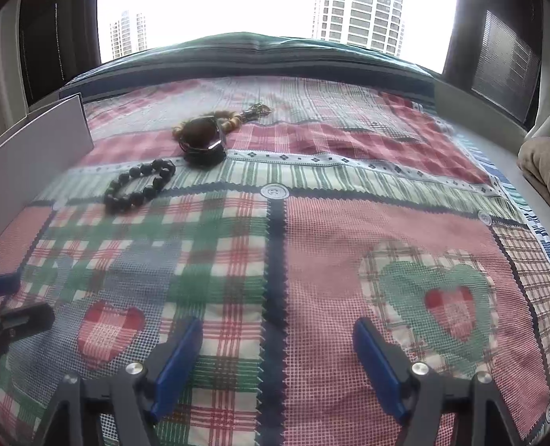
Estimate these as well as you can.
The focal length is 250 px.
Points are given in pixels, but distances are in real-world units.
A straight line from pixel <88, 316> to pixel <404, 111> would be 24.8 in long.
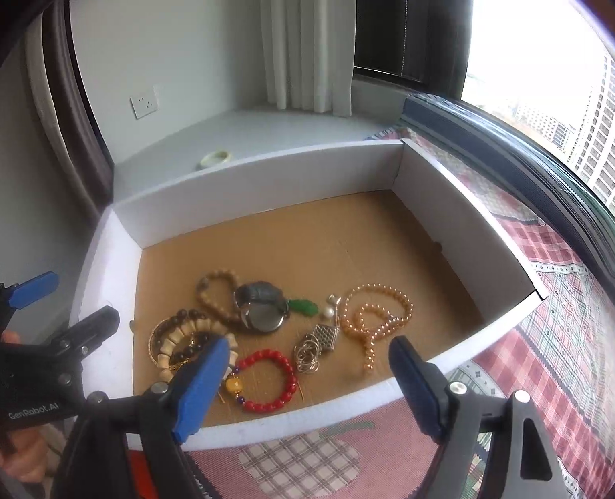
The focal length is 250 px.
A straight line from pixel <191, 122> to pixel <215, 134> would be 8.5 in long.
